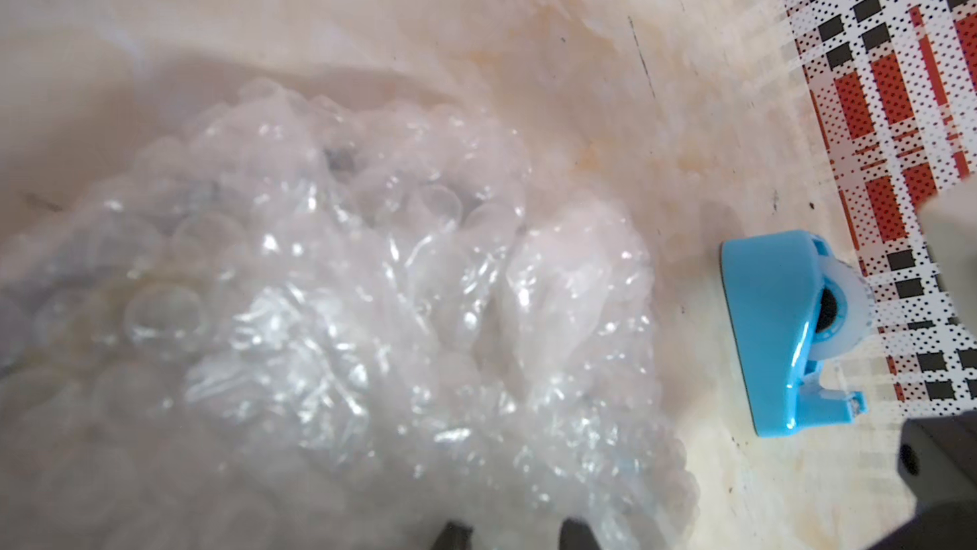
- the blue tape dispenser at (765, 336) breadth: 7.9 cm
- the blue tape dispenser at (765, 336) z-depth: 23.2 cm
